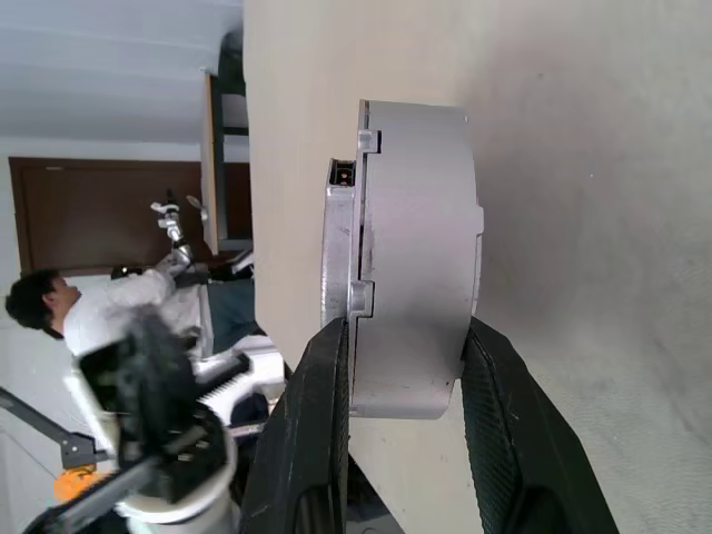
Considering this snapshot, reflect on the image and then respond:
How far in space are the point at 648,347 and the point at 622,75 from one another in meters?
0.065

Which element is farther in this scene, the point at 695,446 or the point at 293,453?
the point at 695,446

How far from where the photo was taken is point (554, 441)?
0.066 m

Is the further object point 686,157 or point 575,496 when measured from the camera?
point 686,157

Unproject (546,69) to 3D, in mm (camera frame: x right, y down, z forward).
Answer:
(57, -57, 126)

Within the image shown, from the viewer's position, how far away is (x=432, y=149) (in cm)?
9.3

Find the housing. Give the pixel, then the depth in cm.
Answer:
(414,246), 8.6 cm

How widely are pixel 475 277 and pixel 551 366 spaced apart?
5.8cm

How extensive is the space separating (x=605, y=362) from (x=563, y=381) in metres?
0.015

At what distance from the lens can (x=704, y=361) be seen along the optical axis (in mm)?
90

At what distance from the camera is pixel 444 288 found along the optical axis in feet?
0.283

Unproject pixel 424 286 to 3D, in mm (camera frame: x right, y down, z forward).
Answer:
(15, 4, 87)

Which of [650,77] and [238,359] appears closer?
[650,77]

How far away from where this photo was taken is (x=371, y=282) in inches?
3.41

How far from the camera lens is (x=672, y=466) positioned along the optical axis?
0.097m

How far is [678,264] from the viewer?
0.310 ft

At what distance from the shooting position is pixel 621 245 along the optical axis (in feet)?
0.346
